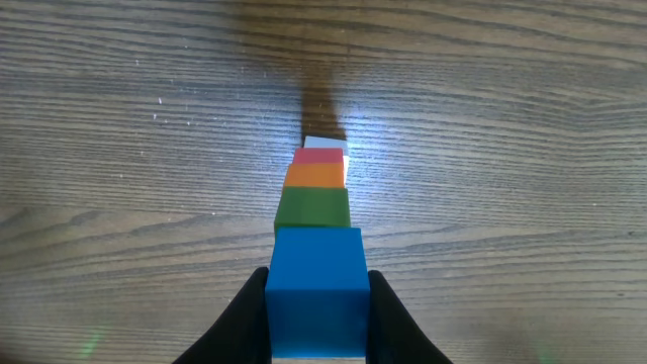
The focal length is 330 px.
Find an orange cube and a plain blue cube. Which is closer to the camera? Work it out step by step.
Orange cube: at (319, 175), depth ≈ 13.7 cm
Plain blue cube: at (317, 291), depth ≈ 7.8 cm
Depths: 7.8 < 13.7
Closer: plain blue cube
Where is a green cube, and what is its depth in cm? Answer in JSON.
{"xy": [313, 206], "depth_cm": 11.5}
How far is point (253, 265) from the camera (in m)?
0.250
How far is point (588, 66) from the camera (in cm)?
18.4
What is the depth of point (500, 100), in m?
0.192
